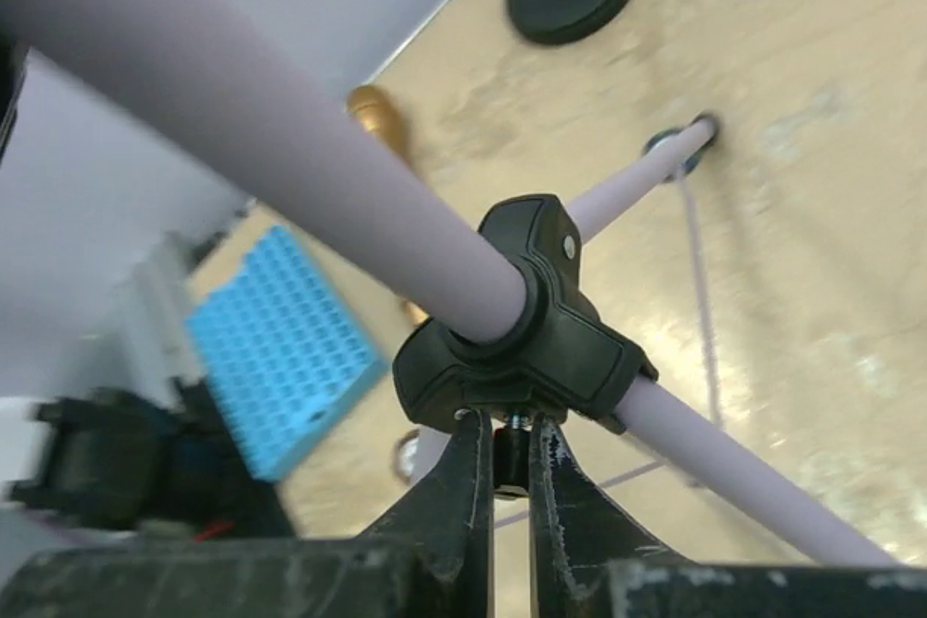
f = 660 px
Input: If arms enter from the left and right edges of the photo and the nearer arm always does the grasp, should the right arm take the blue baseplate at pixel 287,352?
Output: no
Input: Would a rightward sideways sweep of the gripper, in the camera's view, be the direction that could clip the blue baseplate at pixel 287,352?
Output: no
